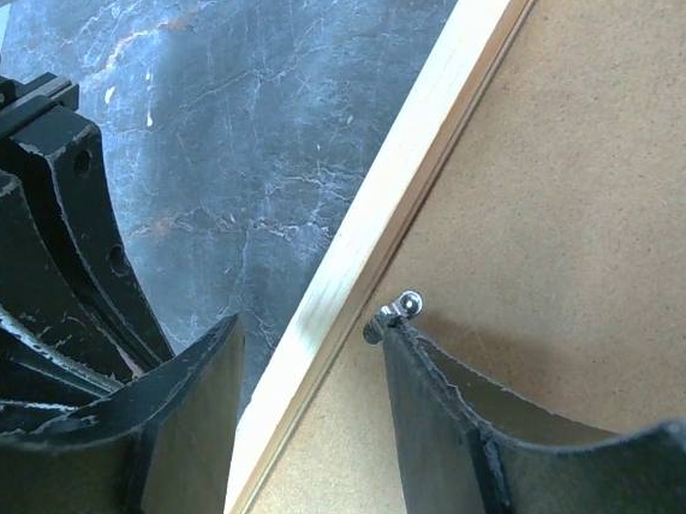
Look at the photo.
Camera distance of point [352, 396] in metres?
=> The depth is 0.173 m.
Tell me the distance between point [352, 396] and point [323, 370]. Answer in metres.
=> It comes to 0.014 m.
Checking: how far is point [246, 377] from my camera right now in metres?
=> About 0.204 m from the camera.
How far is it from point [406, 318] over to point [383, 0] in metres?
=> Approximately 0.109 m.
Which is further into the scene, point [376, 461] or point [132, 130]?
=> Point [132, 130], it's more distant.
